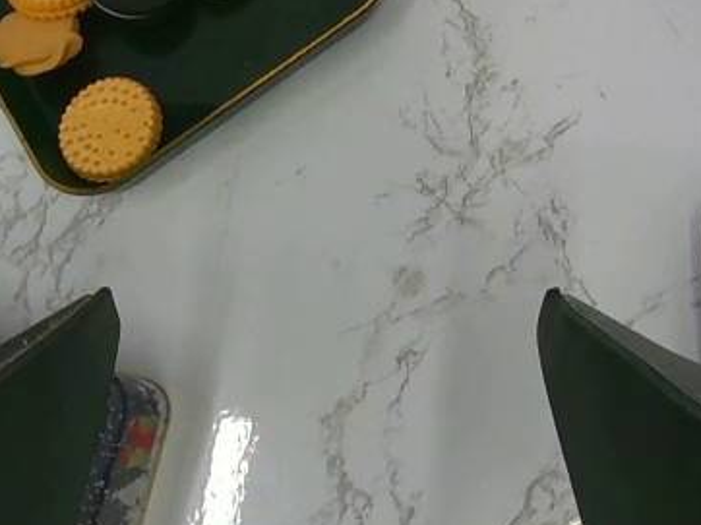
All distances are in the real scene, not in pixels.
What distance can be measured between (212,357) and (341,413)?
58mm

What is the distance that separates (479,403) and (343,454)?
0.055 meters

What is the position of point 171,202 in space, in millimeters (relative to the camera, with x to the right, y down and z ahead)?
(-79, -27, 331)

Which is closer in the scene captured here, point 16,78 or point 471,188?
point 471,188

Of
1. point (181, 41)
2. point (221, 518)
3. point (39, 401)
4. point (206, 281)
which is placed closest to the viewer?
point (39, 401)

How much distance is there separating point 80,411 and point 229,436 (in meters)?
0.177

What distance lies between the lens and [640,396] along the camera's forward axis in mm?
103

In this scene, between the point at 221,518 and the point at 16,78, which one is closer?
the point at 221,518

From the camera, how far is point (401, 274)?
1.003ft

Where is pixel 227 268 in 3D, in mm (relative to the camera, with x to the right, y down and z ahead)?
(-52, 2, 319)

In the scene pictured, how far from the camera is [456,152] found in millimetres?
315

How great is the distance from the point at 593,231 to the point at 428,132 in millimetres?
78

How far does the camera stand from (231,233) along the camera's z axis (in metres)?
0.322

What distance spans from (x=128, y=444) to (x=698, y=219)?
0.228m

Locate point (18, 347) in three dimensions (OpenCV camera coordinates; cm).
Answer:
(-5.0, 1.3, 11.3)

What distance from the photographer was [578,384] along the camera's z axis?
12.9 centimetres

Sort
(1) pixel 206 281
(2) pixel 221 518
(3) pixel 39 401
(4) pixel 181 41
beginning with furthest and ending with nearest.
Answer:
(4) pixel 181 41, (1) pixel 206 281, (2) pixel 221 518, (3) pixel 39 401

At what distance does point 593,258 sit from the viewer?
29.5 cm

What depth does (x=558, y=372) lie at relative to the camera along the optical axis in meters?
0.141

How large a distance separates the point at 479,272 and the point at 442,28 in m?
0.112

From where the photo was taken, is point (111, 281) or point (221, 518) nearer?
point (221, 518)

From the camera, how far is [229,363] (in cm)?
30.9

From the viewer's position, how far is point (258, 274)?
31.6 cm
